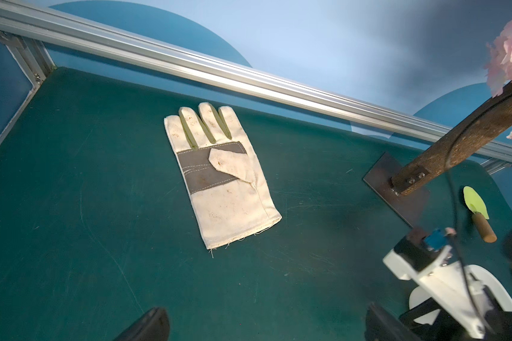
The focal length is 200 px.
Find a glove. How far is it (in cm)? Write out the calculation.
Location: (226, 186)
Opposite edges: (198, 116), (245, 236)
Size in pixels = sqrt((245 - 198)^2 + (236 - 116)^2) = 129 px
Physical size: about 22.1 cm
Depth = focal length * physical size / size in pixels = 200 * 22.1 / 129 = 34.3 cm
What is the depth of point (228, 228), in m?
0.295
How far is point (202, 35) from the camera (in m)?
0.334
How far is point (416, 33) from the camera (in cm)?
33.5
